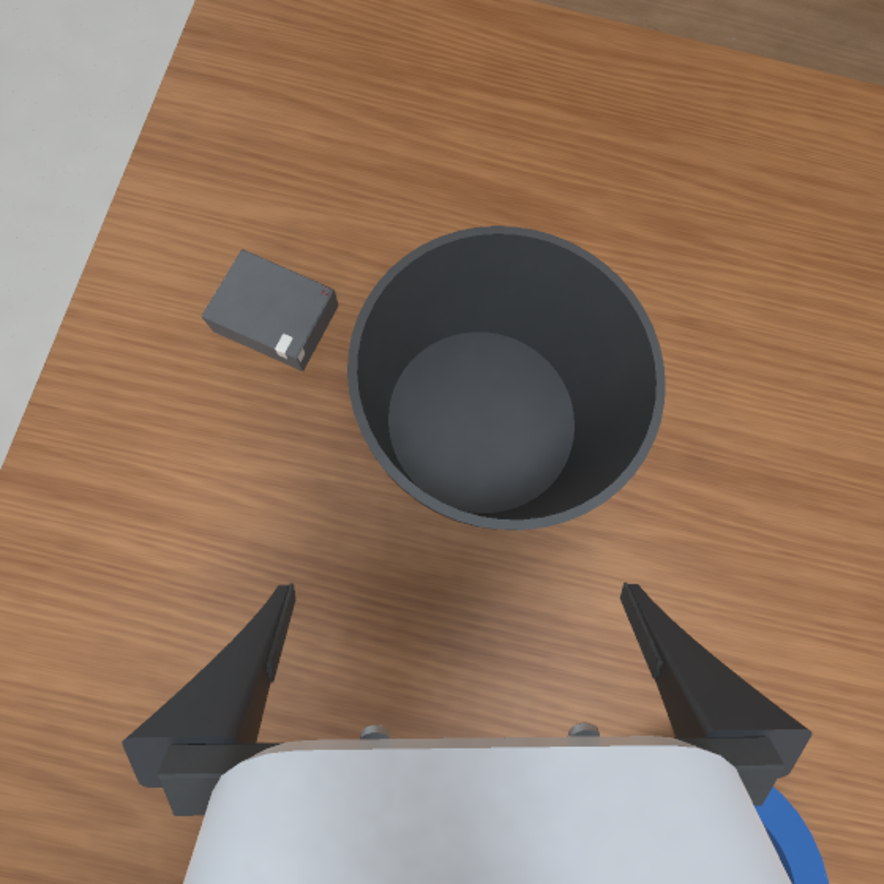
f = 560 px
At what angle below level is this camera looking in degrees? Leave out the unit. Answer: 76
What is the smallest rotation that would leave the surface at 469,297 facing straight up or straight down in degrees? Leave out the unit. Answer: 82
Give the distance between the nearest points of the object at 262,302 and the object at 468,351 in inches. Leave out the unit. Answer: 1.5
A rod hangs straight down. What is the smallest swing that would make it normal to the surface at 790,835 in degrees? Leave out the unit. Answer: 0
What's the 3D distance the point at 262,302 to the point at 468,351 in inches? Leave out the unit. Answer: 4.1
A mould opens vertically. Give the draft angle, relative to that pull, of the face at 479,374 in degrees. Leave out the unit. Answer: 90
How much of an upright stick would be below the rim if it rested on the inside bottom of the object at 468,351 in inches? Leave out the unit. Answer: 2.9
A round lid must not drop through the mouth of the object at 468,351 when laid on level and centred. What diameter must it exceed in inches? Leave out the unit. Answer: 4.5
